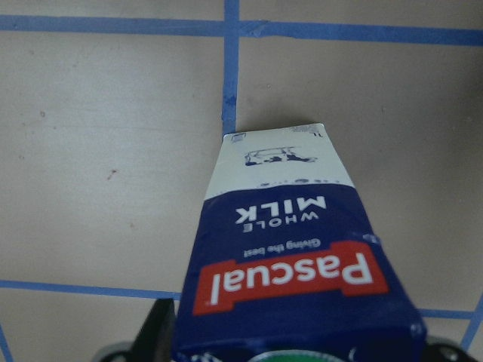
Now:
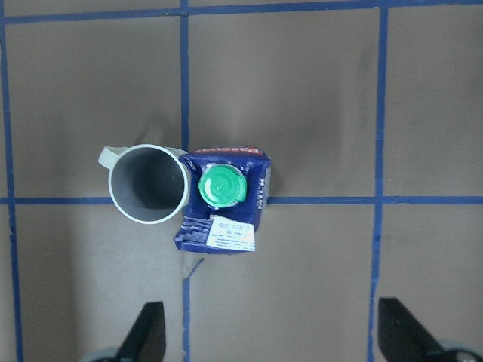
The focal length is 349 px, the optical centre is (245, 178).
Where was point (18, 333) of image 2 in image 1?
out of view
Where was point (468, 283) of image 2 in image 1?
[375, 180]
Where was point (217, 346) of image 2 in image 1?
[11, 251]
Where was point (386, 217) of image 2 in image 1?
[246, 63]
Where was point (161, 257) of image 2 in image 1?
out of view
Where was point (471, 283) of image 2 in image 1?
[380, 180]
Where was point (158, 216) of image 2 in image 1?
out of view
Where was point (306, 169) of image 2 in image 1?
out of view
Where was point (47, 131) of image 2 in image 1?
out of view
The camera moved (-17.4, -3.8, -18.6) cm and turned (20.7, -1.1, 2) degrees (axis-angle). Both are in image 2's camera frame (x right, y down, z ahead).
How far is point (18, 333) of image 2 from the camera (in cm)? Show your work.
Same point in image 1: out of view, so can't triangulate
Depth by eye ≈ 49.1 cm
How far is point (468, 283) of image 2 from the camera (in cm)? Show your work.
Same point in image 1: (375, 180)
Lens distortion: small
Without the rotation = (375, 180) rotated by (-20.7, 1.1, -2) degrees = (394, 307)
Parallax in x = 394 - 468 = -74 px
Pixels from centre = 394 - 245 = 149 px
Depth = (focal length × move right - pixels from centre × move ahead) / parallax = (349 × (-17.4) - 149 × (-18.6)) / (-74) = (-6072.6 - (-2771.4)) / (-74) = -3301.2 / (-74) = 44.6 cm
